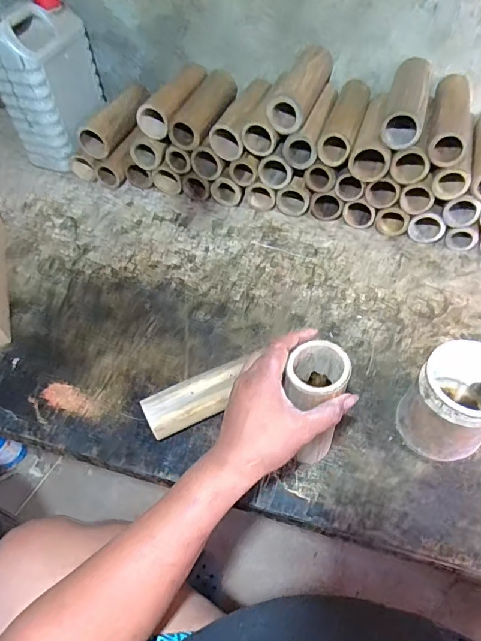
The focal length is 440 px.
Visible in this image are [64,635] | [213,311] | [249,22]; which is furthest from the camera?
[249,22]

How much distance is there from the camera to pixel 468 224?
71.2 cm

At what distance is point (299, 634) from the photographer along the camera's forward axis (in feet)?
1.050

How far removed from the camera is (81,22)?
86.3 cm

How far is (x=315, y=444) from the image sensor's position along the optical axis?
51.8 centimetres

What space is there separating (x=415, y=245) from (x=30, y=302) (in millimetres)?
637

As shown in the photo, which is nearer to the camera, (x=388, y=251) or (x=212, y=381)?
(x=212, y=381)

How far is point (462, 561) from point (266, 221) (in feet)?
1.973

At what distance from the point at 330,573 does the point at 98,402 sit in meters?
0.654

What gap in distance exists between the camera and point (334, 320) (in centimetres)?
66.2

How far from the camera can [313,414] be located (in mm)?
386

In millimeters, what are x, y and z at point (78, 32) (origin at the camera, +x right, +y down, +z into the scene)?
(-281, -495, 858)

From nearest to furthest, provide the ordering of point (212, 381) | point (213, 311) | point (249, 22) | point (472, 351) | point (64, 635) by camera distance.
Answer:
1. point (64, 635)
2. point (472, 351)
3. point (212, 381)
4. point (213, 311)
5. point (249, 22)

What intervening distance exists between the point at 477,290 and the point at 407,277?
10.9 cm

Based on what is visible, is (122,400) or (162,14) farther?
(162,14)

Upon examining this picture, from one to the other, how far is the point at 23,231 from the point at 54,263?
110mm

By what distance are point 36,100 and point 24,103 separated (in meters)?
0.021

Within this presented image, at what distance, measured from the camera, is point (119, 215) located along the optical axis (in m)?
0.837

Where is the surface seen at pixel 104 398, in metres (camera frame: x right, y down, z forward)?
(-0.186, 0.110, 0.608)

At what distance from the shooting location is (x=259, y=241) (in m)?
0.778

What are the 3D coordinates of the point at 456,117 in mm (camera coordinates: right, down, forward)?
(303, -280, 650)

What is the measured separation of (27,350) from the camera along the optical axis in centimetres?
66.3

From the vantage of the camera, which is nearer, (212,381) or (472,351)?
(472,351)
